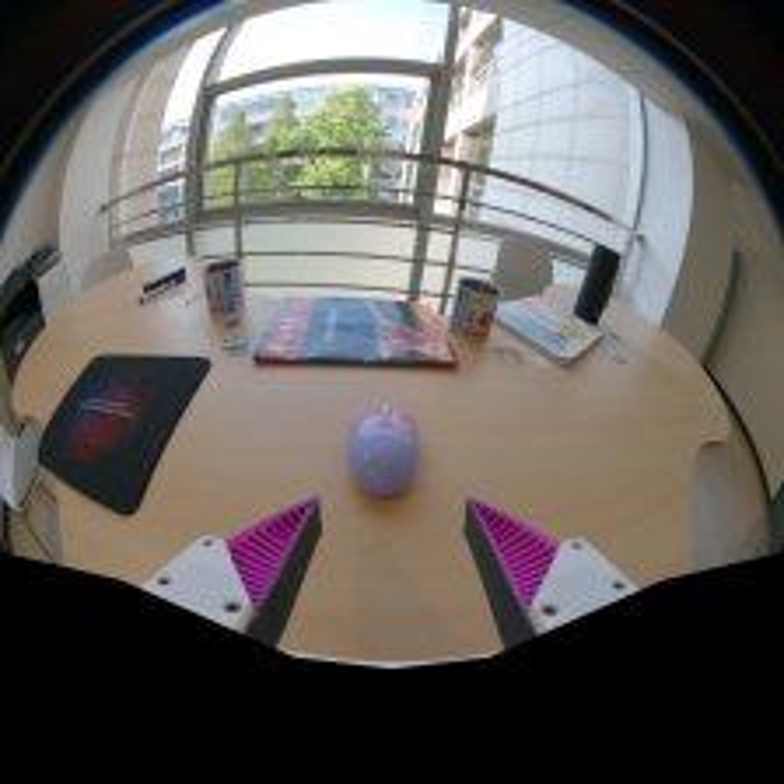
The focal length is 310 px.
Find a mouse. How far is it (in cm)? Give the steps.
Pixel: (383, 439)
Edge pixels: (348, 451), (418, 451)
Size in the image = 418 − 348 = 70 px
Real size ≈ 5.9 cm
Distance = focal length × real size ÷ size in the image = 310 × 5.9 ÷ 70 = 26.1 cm
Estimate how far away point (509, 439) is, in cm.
32.3
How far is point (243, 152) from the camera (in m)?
1.218
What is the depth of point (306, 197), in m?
1.475
